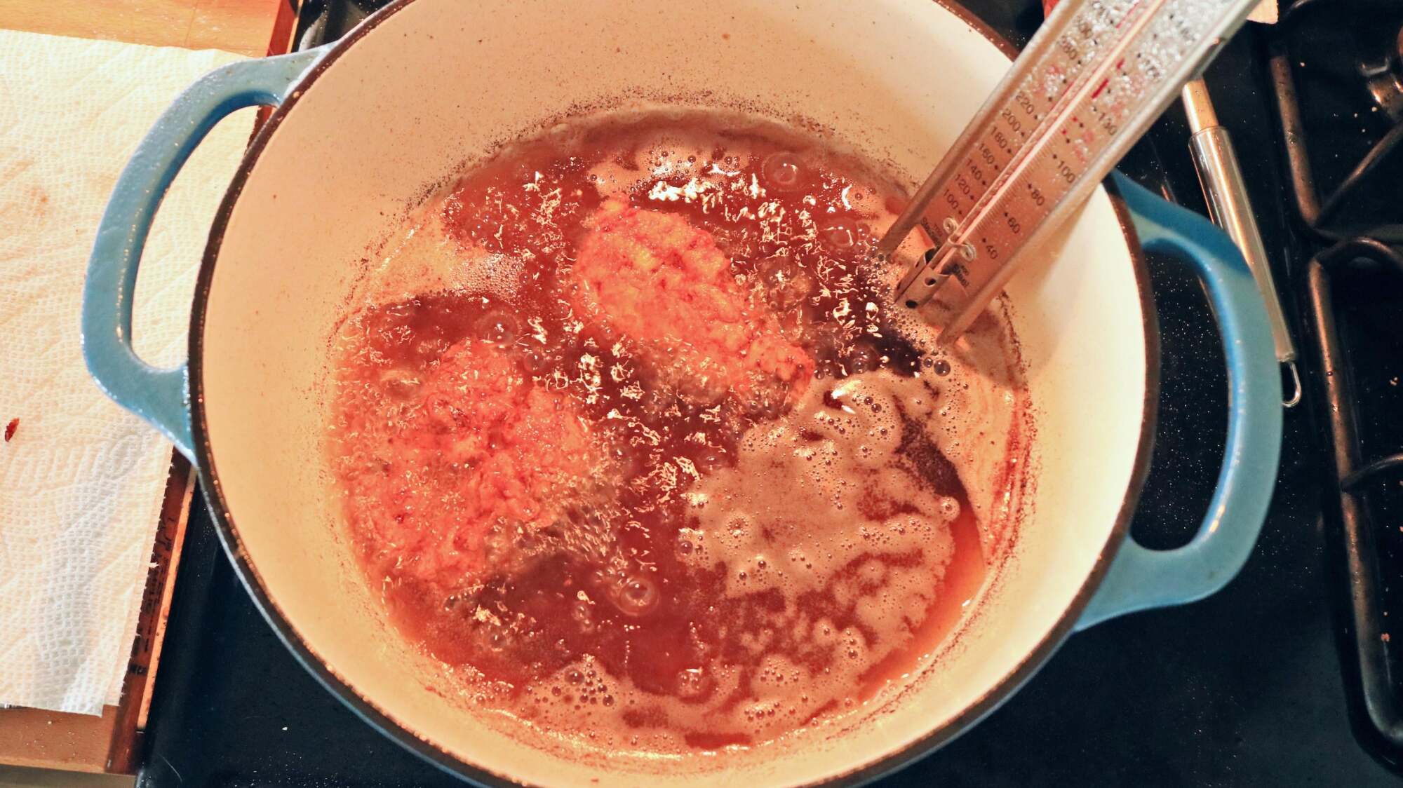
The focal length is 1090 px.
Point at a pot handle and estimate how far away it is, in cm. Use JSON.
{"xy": [1244, 420], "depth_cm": 30.5}
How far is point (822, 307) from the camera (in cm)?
39.4
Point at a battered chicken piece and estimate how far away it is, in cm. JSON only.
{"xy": [460, 465], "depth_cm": 36.4}
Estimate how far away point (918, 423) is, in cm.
38.2
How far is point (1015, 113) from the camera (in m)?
0.33
